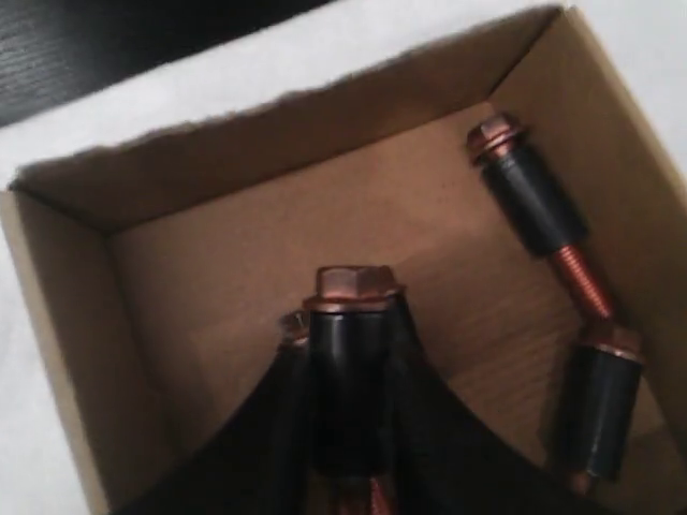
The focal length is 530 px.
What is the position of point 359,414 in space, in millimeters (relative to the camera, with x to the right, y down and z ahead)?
(3, 35, 104)

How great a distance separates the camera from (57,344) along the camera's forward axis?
112mm

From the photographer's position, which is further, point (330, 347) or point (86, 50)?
point (86, 50)

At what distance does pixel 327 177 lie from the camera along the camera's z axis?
0.577 ft

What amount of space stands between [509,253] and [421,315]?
0.121 feet

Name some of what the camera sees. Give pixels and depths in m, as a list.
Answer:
- cardboard box [269,150]: 0.156 m

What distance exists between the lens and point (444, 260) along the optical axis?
0.571 feet

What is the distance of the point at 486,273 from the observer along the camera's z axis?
174mm

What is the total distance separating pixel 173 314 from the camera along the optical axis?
160 mm

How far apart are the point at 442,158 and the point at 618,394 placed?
0.089 meters

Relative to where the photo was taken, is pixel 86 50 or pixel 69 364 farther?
pixel 86 50

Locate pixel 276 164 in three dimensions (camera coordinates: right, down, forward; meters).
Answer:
(-0.021, -0.022, 0.167)

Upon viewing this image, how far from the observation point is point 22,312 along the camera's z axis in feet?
0.511

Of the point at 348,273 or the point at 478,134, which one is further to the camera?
the point at 478,134

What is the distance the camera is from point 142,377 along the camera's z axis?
15.2 centimetres

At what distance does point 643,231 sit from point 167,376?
0.141 metres

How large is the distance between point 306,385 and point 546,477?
0.046 meters

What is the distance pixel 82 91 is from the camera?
171 millimetres
